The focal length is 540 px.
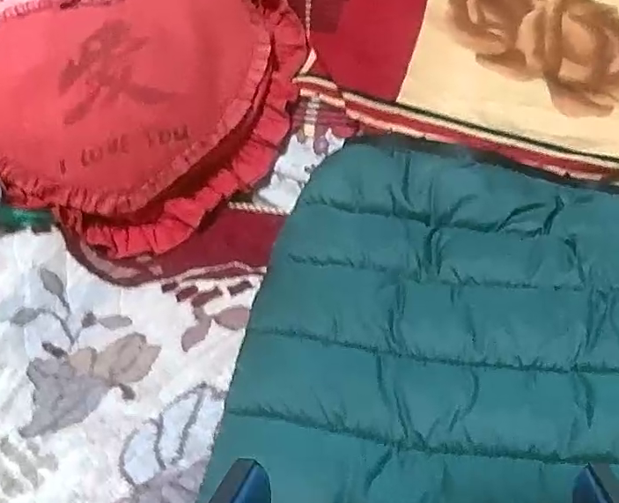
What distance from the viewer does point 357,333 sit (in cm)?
22.8

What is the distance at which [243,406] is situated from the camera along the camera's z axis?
0.220 m

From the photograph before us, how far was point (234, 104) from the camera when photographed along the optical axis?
1.879ft

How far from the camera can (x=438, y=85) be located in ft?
1.759

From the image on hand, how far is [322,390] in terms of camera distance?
0.696 feet

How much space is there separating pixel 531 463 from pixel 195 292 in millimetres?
381

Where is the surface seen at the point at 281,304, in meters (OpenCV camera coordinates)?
(-0.013, 0.024, 0.253)

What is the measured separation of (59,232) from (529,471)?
50.6 centimetres

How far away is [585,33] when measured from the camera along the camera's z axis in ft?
1.596

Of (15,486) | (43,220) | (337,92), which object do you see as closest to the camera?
(15,486)

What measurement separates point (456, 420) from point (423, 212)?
120 mm

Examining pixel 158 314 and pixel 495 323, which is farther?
pixel 158 314

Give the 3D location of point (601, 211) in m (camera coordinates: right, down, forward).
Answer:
(0.149, -0.025, 0.253)

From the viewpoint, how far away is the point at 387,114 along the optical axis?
0.548m

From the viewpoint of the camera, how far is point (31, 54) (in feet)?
1.694

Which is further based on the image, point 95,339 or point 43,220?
point 43,220

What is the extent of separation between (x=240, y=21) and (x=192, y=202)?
21.8 centimetres

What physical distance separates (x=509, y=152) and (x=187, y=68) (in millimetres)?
347

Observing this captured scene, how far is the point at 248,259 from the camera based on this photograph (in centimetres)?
53.6

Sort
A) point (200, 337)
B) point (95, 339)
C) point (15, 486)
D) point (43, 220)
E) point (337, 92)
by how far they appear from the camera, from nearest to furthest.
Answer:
point (15, 486) < point (200, 337) < point (95, 339) < point (43, 220) < point (337, 92)

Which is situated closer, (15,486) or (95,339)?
(15,486)

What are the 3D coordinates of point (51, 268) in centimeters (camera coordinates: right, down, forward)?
(-25.7, 0.7, 49.8)

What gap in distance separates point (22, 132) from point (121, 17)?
0.548 feet
